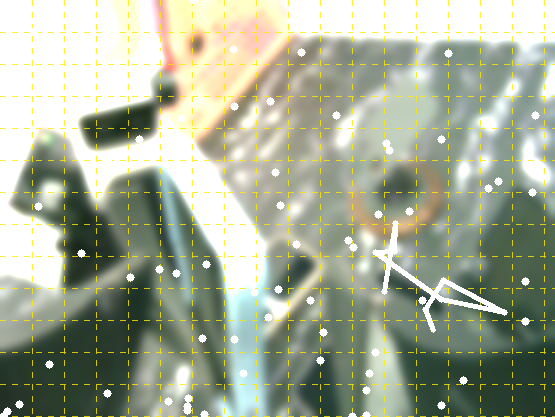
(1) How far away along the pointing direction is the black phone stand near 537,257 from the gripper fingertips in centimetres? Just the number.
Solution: 6.1
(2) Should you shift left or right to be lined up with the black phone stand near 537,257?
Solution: right
